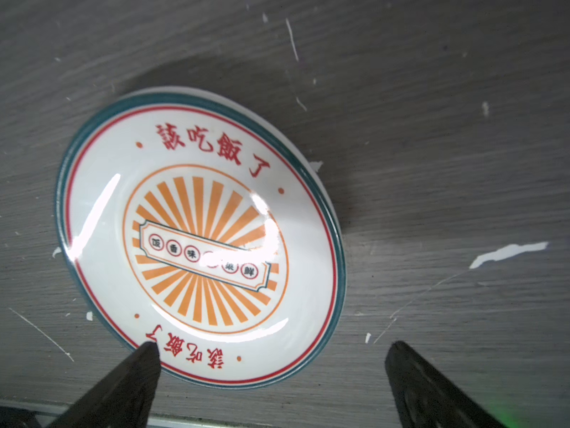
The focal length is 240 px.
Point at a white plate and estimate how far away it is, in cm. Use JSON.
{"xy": [198, 230], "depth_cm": 14.1}
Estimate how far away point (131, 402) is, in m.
0.078
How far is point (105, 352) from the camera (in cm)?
22.1
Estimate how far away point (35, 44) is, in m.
0.134
